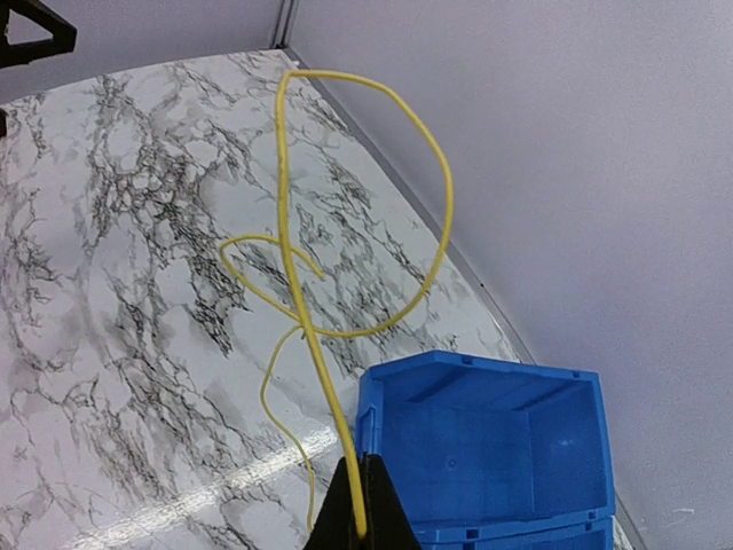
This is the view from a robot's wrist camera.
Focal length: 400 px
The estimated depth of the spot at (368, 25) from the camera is 543 mm.
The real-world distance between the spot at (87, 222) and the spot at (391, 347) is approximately 384 mm.
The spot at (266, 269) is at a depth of 435 mm.
